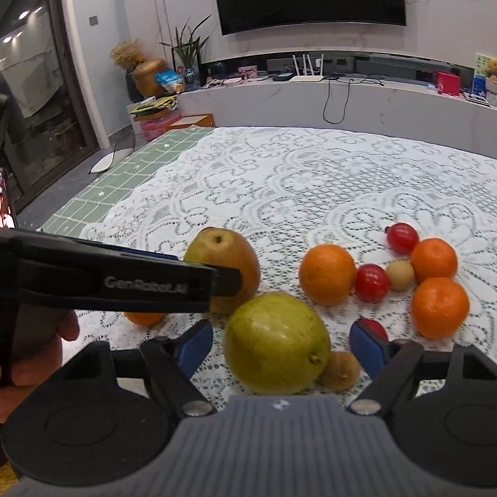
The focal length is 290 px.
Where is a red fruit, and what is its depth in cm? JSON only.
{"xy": [372, 285], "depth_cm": 21.5}
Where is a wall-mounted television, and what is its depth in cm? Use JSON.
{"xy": [238, 14], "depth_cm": 139.5}
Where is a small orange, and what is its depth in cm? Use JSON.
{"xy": [440, 302], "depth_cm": 17.6}
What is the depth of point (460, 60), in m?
1.173
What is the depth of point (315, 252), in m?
0.220
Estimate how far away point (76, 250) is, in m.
0.075
